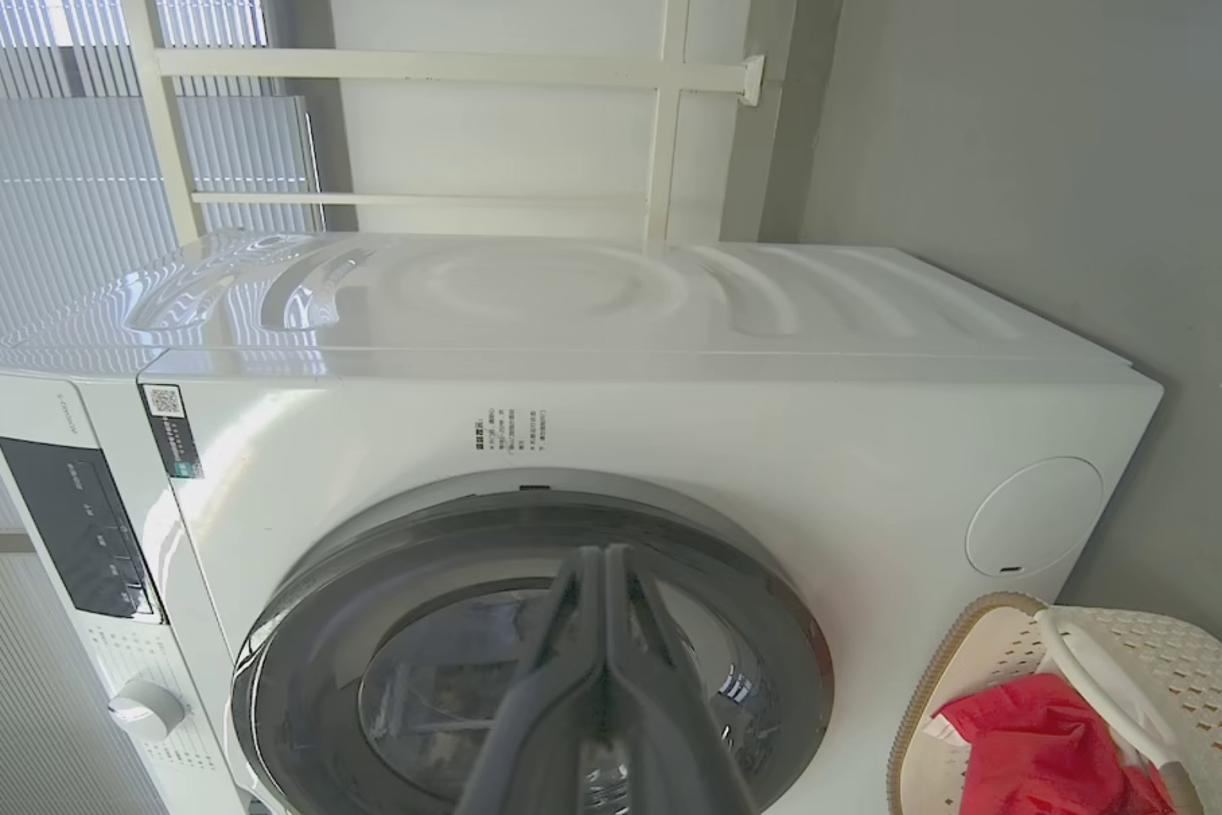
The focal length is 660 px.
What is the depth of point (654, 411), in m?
0.40
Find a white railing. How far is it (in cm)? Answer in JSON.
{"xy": [665, 74], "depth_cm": 88.1}
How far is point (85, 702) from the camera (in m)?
1.52
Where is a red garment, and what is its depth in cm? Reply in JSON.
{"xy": [1053, 795], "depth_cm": 40.3}
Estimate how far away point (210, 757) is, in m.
0.54
